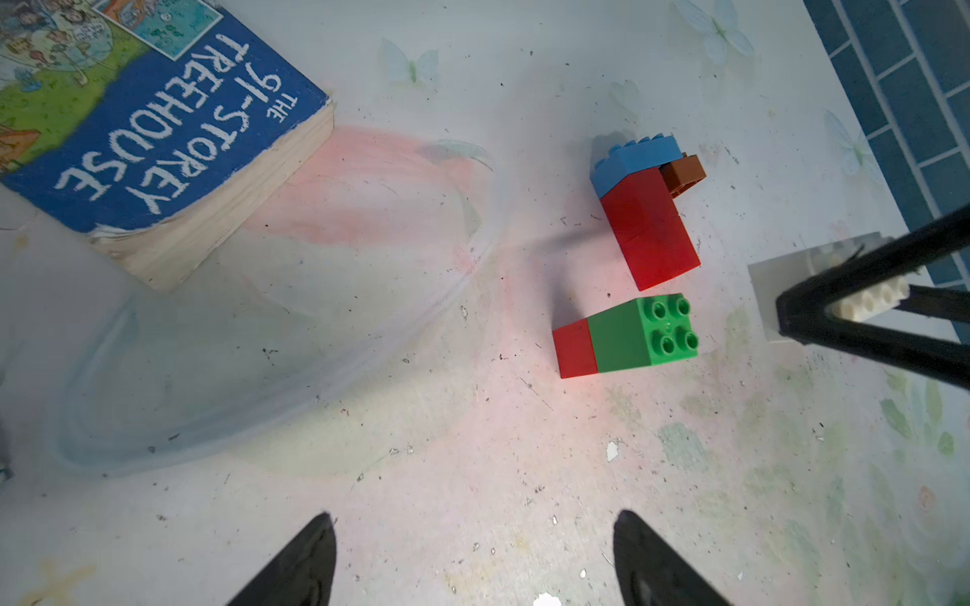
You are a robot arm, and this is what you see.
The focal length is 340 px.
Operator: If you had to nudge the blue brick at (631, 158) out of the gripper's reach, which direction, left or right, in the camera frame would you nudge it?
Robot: right
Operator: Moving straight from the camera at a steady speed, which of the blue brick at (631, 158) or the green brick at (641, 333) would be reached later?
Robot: the blue brick
